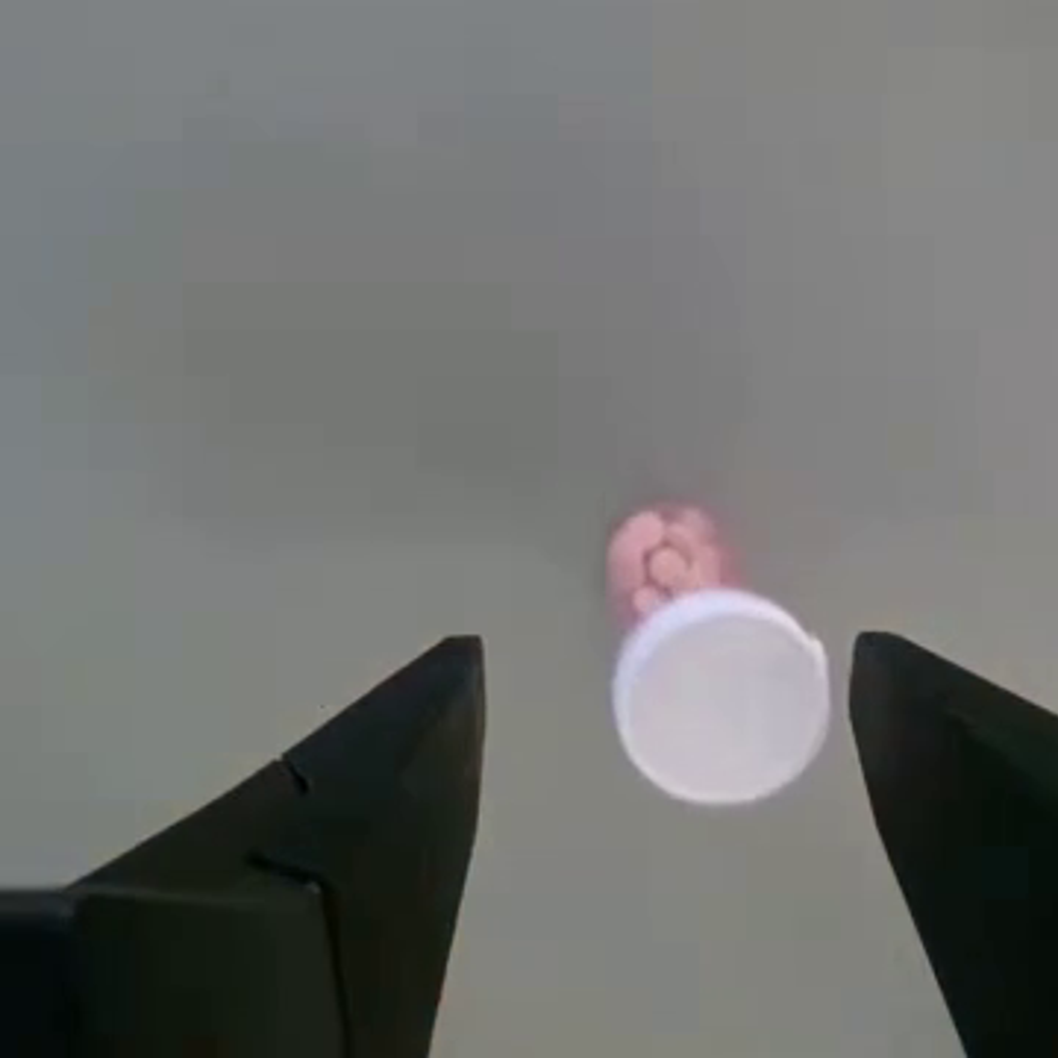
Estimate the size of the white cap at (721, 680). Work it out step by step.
True size: about 2.4 cm
Edge pixels: (721, 589), (721, 803)
Apparent size = 803 - 589 = 214 px
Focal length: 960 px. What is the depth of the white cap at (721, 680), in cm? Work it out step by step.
Depth = focal length * true size / apparent size = 960 * 2.4 / 214 = 10.8 cm
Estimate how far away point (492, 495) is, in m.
0.160
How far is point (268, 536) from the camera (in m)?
0.161
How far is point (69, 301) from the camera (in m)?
0.151
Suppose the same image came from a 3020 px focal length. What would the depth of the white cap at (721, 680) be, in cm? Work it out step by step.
Depth = focal length * true size / apparent size = 3020 * 2.4 / 214 = 33.9 cm
